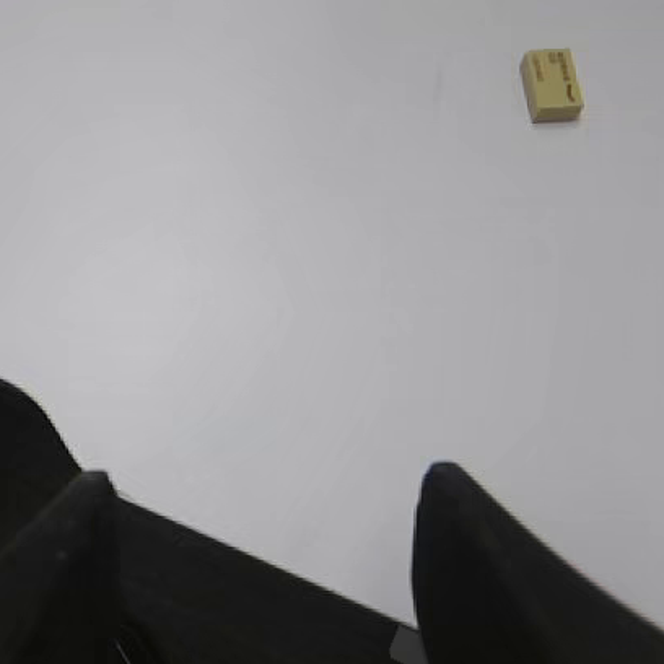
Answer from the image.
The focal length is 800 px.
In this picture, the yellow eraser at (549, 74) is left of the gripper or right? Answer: Right, as far as I can tell.
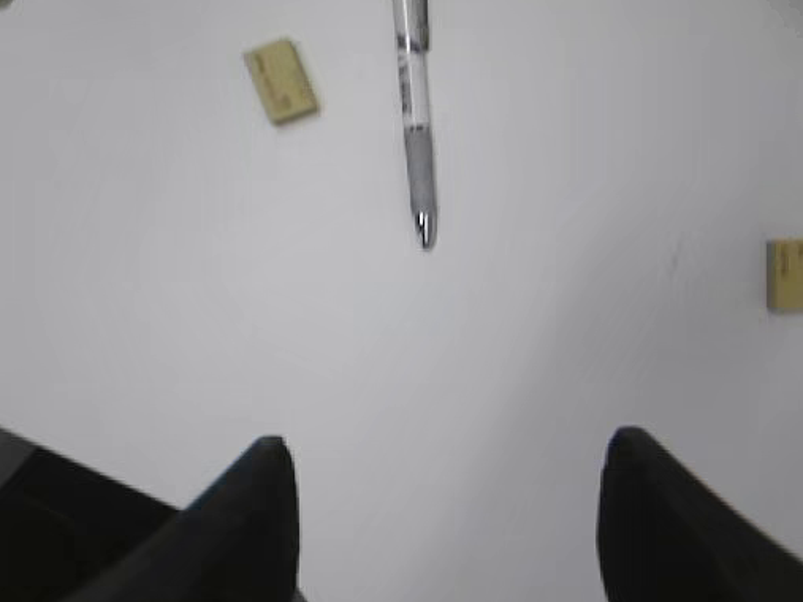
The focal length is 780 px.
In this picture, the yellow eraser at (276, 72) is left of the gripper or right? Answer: Left, as far as I can tell.
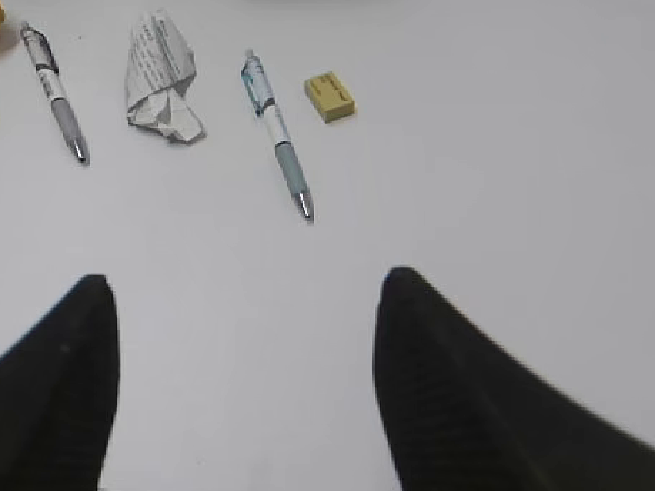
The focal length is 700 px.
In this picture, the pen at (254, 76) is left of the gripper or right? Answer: Right, as far as I can tell.
